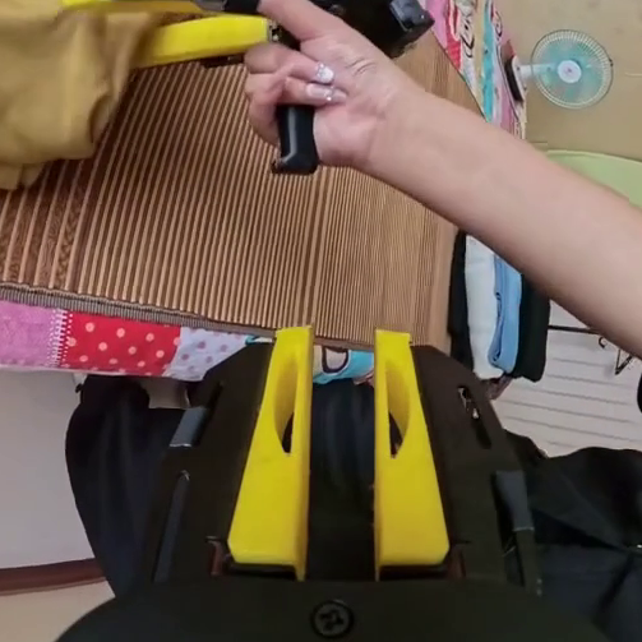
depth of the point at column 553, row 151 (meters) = 1.868
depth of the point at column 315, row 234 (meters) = 0.400
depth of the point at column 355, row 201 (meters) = 0.449
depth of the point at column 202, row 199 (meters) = 0.292
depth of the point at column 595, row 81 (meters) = 0.984
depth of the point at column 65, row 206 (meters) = 0.211
